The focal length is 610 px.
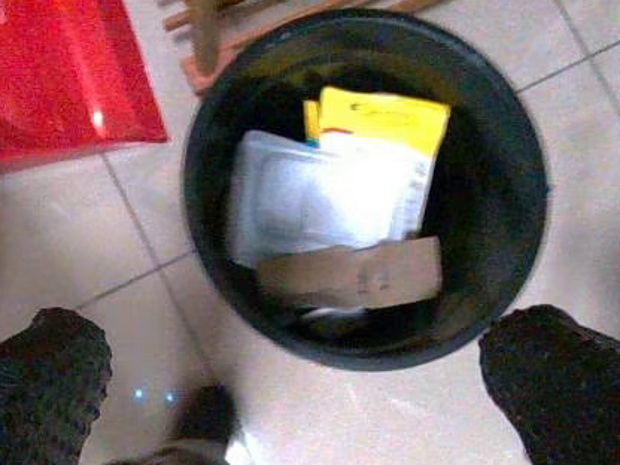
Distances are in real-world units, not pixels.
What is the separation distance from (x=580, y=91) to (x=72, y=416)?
723 mm

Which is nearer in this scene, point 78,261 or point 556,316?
point 556,316

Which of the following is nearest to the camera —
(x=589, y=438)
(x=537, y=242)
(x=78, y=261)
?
(x=589, y=438)

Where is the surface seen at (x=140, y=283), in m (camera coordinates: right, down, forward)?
(-0.177, 0.054, 0.618)

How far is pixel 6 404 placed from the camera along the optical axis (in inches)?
2.53

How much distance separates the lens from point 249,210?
50.2 cm

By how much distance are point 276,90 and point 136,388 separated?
0.332m

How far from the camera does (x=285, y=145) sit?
1.654 feet

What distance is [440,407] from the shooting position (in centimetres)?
62.4

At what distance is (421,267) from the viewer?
0.499 metres

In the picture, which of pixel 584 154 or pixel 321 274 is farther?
pixel 584 154

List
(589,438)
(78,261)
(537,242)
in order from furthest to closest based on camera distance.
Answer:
1. (78,261)
2. (537,242)
3. (589,438)

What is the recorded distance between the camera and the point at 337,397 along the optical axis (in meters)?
0.618

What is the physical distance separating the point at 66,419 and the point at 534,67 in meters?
0.708

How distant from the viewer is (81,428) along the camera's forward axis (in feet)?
0.281

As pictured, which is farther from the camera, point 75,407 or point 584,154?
point 584,154

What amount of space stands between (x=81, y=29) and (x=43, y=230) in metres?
0.217

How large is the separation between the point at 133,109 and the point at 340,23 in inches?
11.14

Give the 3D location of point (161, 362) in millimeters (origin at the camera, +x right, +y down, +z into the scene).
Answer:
(-154, 136, 611)

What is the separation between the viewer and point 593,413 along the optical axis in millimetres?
77

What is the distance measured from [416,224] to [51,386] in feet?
1.506

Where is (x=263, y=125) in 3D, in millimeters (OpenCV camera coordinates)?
(-41, -91, 527)

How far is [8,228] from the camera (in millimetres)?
607
